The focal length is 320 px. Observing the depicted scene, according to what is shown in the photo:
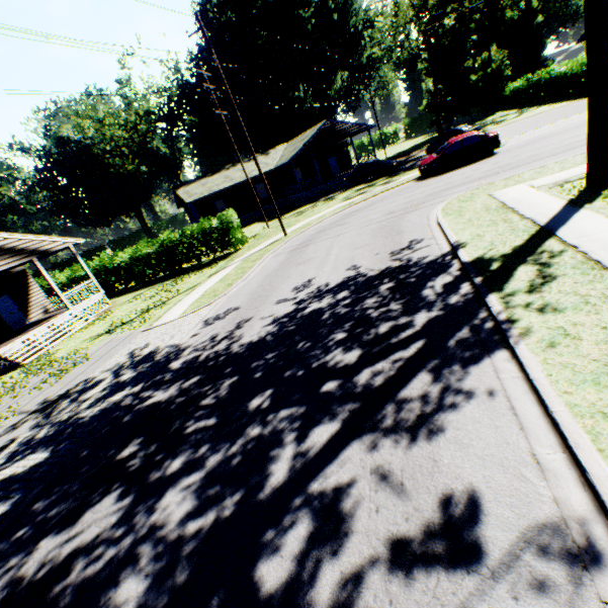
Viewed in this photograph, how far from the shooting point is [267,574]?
3.52 m

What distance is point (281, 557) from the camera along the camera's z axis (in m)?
3.62

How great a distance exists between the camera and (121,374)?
10210mm

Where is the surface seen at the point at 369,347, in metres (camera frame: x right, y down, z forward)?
(1.36, 0.90, 6.62)

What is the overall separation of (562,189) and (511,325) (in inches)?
316

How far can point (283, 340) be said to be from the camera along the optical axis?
8.32m

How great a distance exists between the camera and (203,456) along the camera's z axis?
5.57 metres

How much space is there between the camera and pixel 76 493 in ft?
19.6

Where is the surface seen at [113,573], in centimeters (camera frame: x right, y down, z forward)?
(-247, 351, 424)

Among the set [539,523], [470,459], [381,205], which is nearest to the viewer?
[539,523]

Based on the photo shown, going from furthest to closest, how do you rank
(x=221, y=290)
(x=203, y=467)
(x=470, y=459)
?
(x=221, y=290)
(x=203, y=467)
(x=470, y=459)

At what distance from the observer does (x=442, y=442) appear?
4.13m

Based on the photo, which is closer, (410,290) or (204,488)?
(204,488)

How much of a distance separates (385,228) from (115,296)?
851 inches

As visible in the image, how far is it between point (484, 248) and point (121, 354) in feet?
41.3

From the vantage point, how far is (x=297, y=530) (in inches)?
150

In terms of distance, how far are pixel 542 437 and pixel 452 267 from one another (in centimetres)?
551

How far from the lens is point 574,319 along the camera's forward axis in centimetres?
502

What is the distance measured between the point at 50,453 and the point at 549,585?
936cm

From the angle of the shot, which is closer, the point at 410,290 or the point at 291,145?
the point at 410,290

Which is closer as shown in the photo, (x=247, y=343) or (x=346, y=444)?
(x=346, y=444)

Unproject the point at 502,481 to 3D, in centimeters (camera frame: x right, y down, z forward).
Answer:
(217, 193, 346)

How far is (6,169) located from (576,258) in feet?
363
